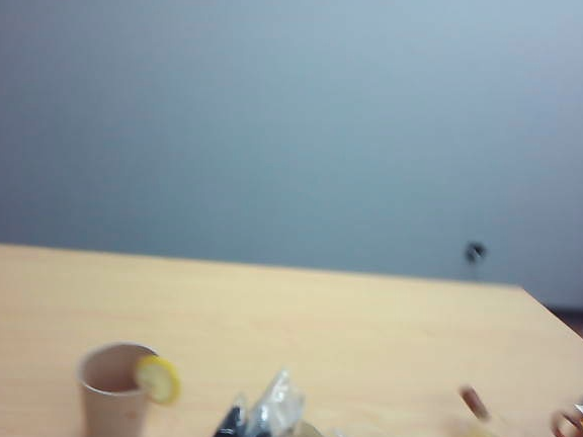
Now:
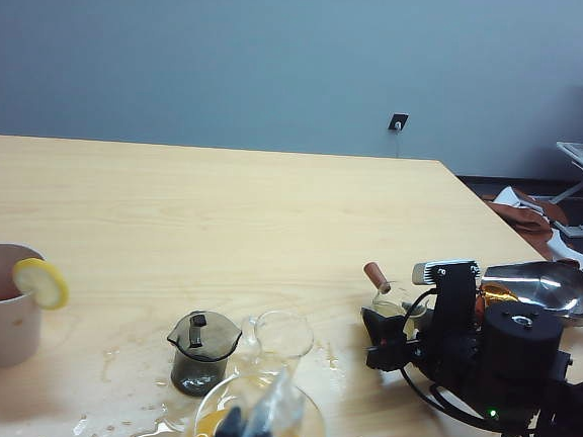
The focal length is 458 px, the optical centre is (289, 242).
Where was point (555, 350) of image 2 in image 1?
moved
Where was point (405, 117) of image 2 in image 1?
[482, 246]
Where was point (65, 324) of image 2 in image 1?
[165, 423]
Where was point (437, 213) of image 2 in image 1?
[527, 340]
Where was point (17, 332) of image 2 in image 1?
[130, 424]
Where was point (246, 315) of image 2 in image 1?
[334, 428]
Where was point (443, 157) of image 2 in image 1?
[526, 285]
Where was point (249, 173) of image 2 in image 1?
[333, 291]
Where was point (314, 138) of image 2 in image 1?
[389, 262]
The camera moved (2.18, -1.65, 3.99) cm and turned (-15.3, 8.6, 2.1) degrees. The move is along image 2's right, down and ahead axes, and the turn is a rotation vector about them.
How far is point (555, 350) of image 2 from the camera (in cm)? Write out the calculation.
Match in image 1: it moved, so can't triangulate
Depth ≈ 36.4 cm
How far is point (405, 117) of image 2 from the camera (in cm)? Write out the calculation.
Match in image 1: (482, 246)
Lens distortion: small
With the camera's turn undone = (482, 246) rotated by (15.3, -8.6, -2.1) degrees = (408, 118)
Parallax in x = 408 − 405 = 3 px, too small to triangulate
Depth ≈ 243.0 cm
